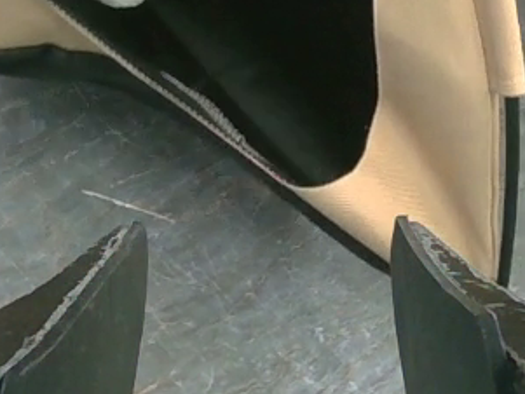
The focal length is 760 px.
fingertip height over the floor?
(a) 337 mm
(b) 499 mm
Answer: a
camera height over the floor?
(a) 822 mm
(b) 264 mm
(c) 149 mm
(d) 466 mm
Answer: d
